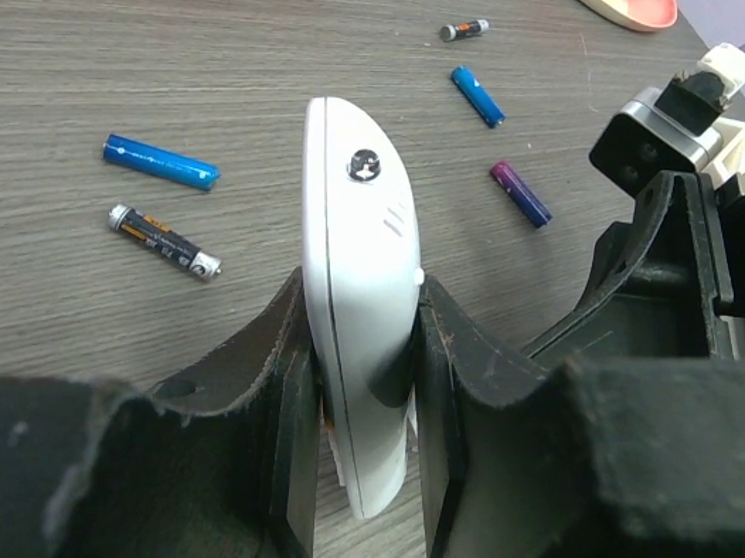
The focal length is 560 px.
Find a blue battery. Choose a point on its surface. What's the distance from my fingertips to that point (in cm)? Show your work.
Where the fingertips would meet: at (369, 289), depth ≈ 14.9 cm
Blue battery: at (128, 153), depth ≈ 20.7 cm
Forward = object depth - fingertip depth = 20.7 - 14.9 = 5.8 cm
Right of the fingertips ≈ -9.2 cm
Down from the fingertips ≈ -4.3 cm
Distance = sqrt(forward^2 + right^2 + down^2) = sqrt(5.8^2 + (-9.2)^2 + (-4.3)^2) = 11.7 cm
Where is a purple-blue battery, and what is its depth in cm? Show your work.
Position in the image: (504, 174)
Opposite edges: (497, 165), (545, 223)
Span in pixels = sqrt((545 - 497)^2 + (223 - 165)^2) = 75 px
True span ≈ 4.2 cm
Depth = focal length * true span / span in pixels = 560 * 4.2 / 75 = 31.4 cm
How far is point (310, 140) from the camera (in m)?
0.091
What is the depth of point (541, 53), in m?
0.414
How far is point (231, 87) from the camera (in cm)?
25.8
